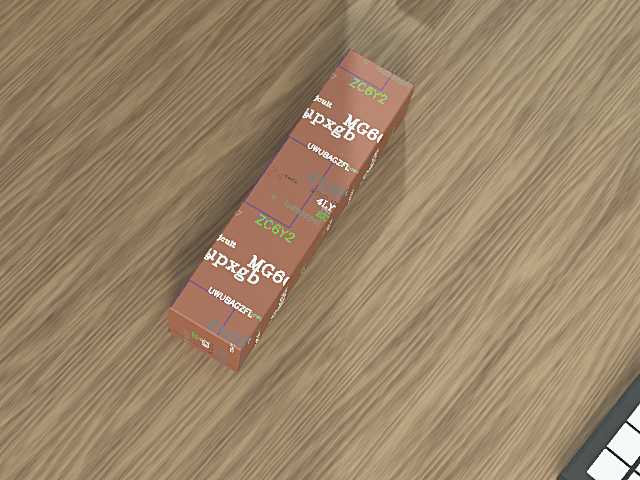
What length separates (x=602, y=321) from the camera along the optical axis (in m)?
0.770

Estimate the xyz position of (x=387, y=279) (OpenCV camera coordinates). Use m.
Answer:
(0.038, 0.022, 0.766)

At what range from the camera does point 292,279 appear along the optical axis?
73.6 cm

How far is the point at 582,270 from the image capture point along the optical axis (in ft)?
2.563

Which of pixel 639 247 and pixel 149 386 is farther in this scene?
pixel 639 247

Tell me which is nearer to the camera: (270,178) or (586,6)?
(270,178)

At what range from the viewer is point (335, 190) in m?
0.742

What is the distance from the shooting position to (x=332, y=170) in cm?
74.7

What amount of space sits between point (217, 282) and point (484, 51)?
240mm

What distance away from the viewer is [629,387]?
0.744 metres

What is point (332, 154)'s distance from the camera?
29.58 inches

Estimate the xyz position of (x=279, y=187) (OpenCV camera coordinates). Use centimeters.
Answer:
(-2.2, -2.9, 74.0)

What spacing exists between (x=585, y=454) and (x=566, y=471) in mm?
14

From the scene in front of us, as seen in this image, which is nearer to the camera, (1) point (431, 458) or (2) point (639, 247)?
(1) point (431, 458)

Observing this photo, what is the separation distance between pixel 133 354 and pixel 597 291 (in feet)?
0.869

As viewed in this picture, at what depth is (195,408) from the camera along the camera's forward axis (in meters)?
0.724

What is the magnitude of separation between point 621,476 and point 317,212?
213 mm

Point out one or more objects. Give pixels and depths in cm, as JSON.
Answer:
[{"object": "box", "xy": [289, 211], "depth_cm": 73.4}]
